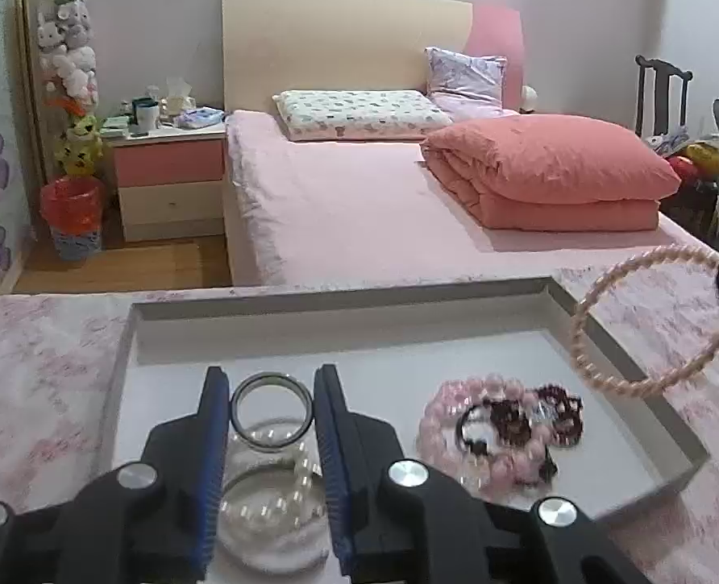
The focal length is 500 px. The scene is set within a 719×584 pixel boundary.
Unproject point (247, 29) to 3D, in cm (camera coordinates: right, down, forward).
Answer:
(-44.4, -111.3, 184.9)

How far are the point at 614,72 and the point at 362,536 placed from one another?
325.0 centimetres

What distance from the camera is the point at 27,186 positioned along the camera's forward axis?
5.680 ft

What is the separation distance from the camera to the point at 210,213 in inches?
76.21

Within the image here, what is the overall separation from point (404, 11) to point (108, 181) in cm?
153.3

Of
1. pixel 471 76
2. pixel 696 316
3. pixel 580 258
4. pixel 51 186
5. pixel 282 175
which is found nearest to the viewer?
pixel 696 316

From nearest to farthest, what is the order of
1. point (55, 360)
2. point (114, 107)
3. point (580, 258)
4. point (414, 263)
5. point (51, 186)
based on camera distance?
1. point (55, 360)
2. point (414, 263)
3. point (580, 258)
4. point (51, 186)
5. point (114, 107)

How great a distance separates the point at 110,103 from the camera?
6.153 ft

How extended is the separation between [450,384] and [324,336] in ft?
0.314

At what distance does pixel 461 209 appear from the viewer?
4.491ft

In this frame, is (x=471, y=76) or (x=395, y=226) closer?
(x=395, y=226)

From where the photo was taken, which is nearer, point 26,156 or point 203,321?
point 203,321

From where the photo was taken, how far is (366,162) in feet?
5.309

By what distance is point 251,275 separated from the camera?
1.170 meters

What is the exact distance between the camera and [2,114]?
1.437 m

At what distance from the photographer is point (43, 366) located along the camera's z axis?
288 mm

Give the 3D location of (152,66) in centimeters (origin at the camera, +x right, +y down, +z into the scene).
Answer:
(-87.3, -98.6, 185.8)

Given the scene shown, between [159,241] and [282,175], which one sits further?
[159,241]

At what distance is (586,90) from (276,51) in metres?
1.841

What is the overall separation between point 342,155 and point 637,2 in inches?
93.50

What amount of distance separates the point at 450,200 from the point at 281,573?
132.0cm

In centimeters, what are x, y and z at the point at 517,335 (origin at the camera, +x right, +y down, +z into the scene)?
(12.5, 3.5, 37.7)

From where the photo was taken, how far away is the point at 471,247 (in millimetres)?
1190
